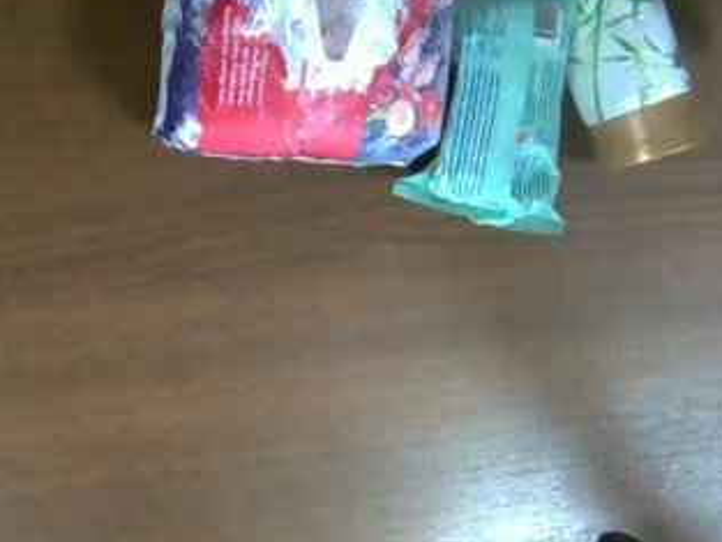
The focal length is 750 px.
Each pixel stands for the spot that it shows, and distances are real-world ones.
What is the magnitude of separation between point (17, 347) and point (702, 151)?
38.8cm

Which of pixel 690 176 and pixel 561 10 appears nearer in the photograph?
pixel 561 10

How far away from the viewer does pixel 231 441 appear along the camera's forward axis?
39.6cm

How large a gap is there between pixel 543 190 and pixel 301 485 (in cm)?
19.9

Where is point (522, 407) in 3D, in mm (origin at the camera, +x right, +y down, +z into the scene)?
(89, 78, 446)

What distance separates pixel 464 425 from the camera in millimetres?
436

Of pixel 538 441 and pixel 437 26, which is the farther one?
pixel 538 441

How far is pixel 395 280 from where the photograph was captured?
41.4cm

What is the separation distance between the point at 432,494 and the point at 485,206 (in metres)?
0.17

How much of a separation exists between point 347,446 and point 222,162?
16.9 cm

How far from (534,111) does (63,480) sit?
0.30 meters

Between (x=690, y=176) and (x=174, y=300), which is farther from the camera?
(x=690, y=176)

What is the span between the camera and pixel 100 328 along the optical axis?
36.8cm

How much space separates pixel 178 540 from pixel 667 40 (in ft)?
1.15

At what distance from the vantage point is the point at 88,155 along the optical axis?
1.175 feet

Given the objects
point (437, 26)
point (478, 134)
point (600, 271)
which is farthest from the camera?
point (600, 271)

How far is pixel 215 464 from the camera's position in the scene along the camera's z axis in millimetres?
394

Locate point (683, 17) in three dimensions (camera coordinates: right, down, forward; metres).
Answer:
(0.170, -0.136, 0.447)

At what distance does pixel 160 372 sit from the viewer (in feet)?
1.25

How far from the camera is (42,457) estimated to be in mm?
365

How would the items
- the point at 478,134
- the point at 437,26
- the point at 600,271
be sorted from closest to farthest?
1. the point at 437,26
2. the point at 478,134
3. the point at 600,271

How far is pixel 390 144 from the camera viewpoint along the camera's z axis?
1.149ft

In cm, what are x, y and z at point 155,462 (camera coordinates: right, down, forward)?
(-10.9, 10.2, 38.4)
